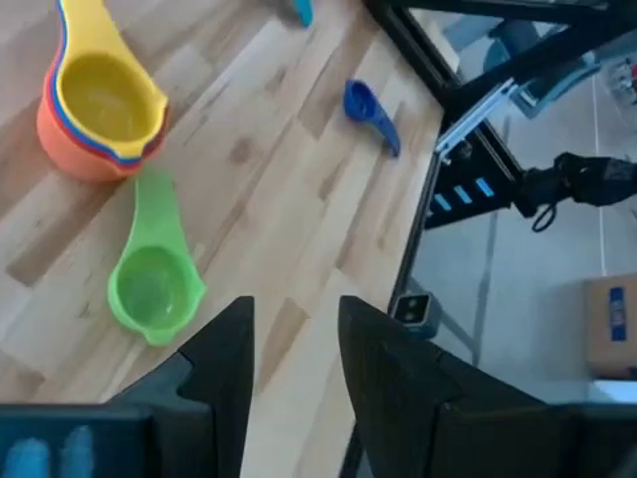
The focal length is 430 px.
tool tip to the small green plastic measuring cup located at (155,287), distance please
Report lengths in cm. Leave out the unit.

24.7

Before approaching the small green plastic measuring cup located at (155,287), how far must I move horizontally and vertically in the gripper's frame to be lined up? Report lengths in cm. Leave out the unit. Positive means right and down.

[-9.5, 9.3]

